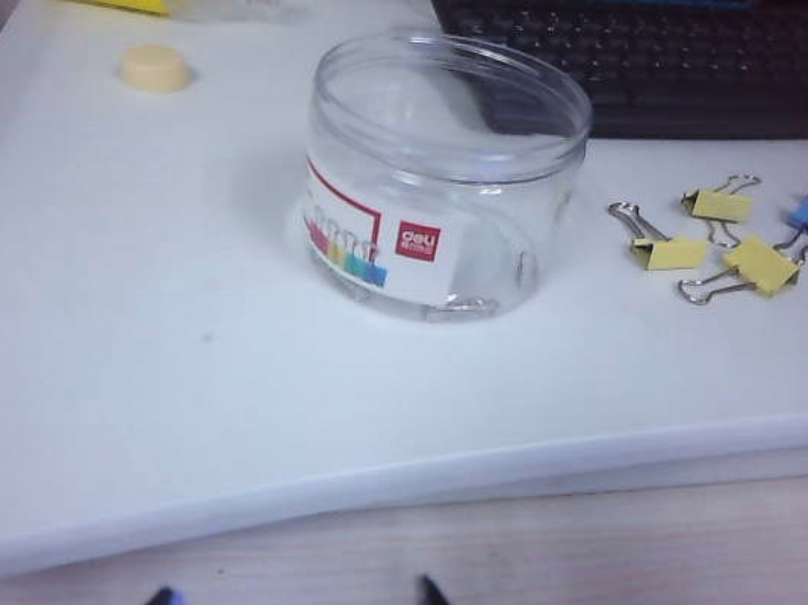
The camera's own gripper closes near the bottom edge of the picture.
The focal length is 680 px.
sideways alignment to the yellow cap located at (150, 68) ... left 10.5 centimeters
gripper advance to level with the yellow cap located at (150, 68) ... 31.0 centimeters
